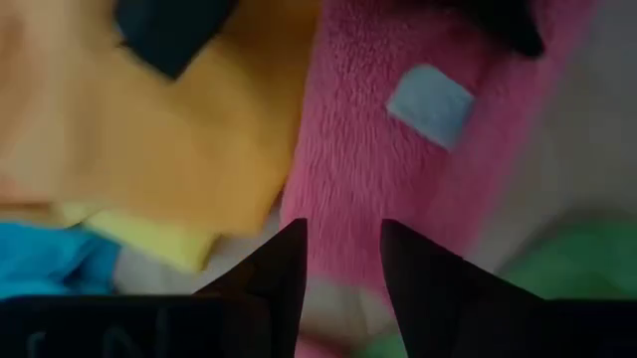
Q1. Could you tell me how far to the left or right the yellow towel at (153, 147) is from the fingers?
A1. Probably 8.7 cm left.

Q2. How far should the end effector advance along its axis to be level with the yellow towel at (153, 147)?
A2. 4.6 cm along the approach axis.

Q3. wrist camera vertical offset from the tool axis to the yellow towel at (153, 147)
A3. That's 2.0 cm up, gripper frame.

